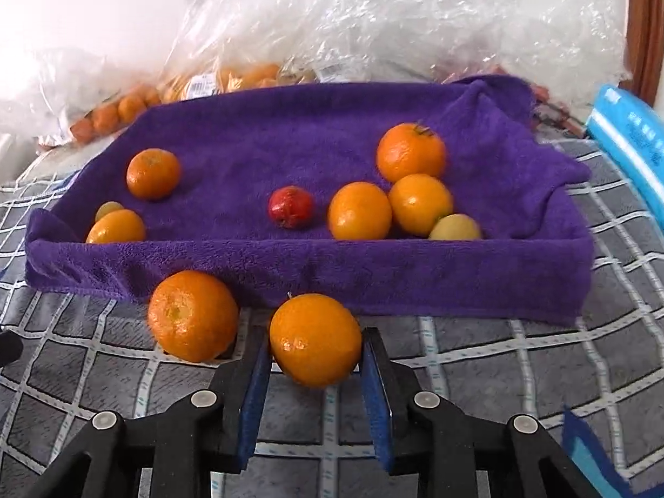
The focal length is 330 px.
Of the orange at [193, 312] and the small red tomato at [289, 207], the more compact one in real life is the small red tomato.
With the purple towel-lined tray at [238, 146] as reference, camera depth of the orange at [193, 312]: closer.
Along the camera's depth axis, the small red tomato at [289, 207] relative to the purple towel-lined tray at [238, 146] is closer.
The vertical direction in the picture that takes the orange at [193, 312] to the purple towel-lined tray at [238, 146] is up.
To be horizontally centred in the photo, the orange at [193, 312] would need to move right.
